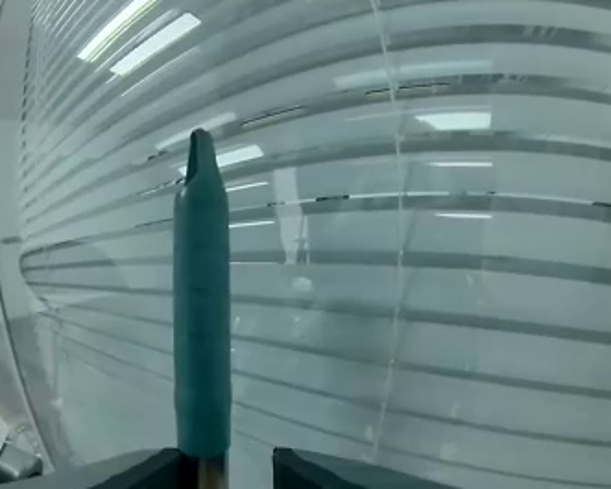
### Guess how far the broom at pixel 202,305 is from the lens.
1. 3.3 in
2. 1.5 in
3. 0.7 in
1. 3.3 in

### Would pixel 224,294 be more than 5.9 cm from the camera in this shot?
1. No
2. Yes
2. Yes

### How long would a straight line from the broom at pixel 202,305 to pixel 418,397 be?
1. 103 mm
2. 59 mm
1. 103 mm

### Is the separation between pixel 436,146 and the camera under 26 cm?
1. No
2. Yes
2. Yes

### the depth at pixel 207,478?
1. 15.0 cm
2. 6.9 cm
2. 6.9 cm

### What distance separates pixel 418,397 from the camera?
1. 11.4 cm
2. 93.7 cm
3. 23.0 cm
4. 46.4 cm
1. 11.4 cm

